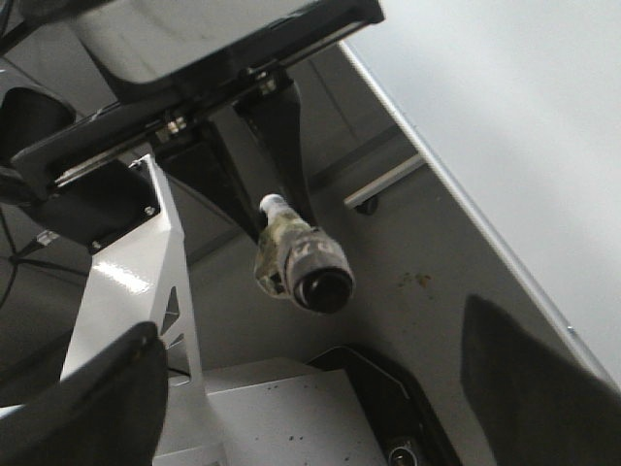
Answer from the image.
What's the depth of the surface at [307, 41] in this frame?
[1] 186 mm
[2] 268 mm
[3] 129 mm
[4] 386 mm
1
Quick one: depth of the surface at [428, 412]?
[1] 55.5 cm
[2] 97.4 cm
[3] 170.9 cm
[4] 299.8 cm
2
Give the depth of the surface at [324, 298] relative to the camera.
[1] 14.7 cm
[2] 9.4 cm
1
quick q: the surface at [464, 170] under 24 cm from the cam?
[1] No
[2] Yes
1
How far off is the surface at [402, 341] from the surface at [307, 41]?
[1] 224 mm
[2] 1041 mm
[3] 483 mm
2
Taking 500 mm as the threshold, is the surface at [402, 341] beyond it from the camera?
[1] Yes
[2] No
1
